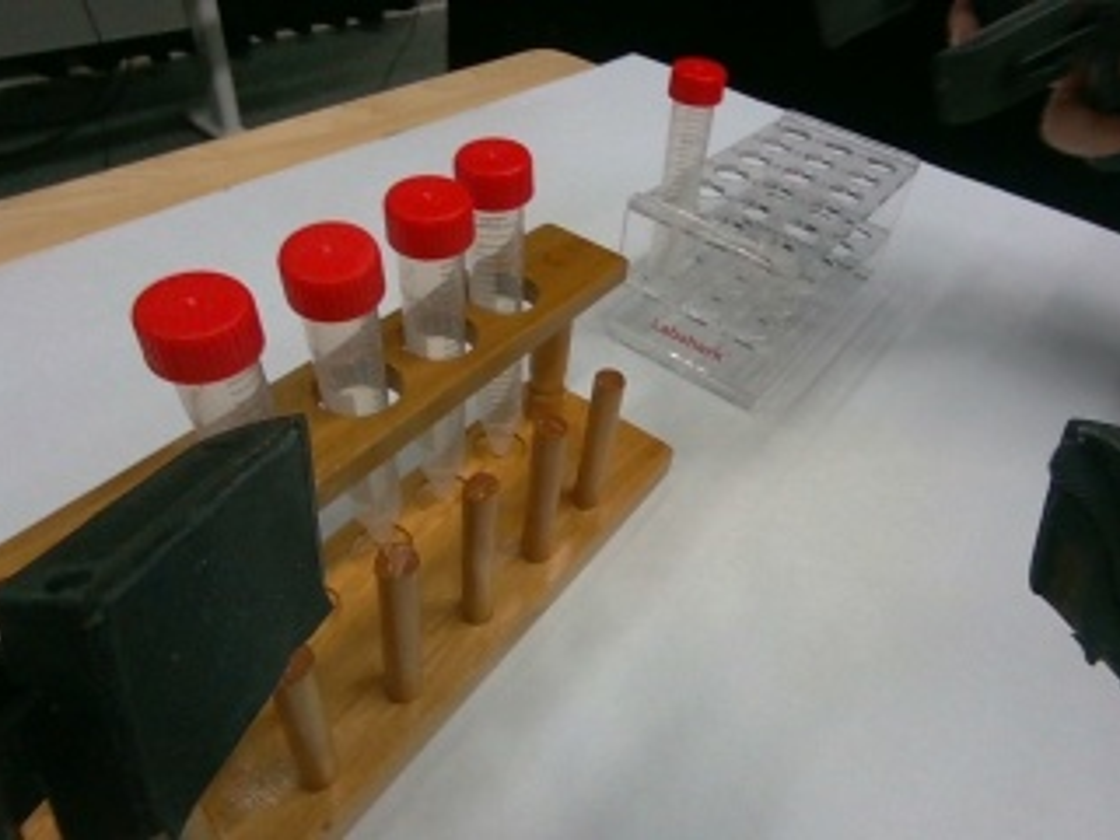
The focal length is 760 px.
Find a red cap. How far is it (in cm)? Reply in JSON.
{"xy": [194, 320], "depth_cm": 13.6}
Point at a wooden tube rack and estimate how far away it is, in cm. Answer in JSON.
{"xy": [257, 799], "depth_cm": 17.5}
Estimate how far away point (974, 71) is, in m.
0.23
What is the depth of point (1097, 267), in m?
0.48
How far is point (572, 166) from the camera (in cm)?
49.7
